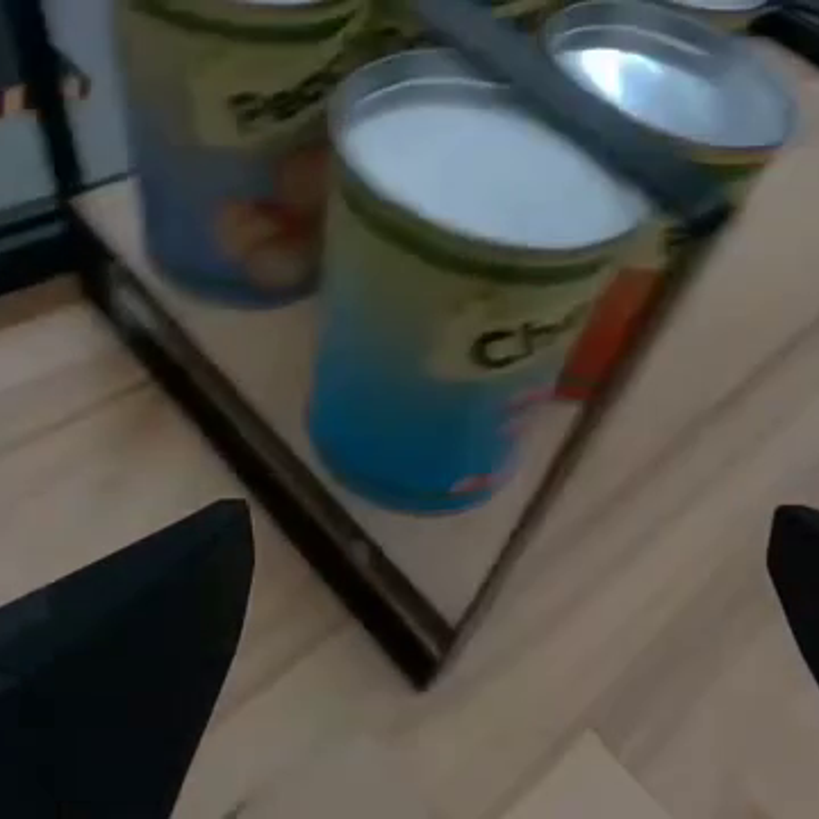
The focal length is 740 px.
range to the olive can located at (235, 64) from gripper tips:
13.1cm
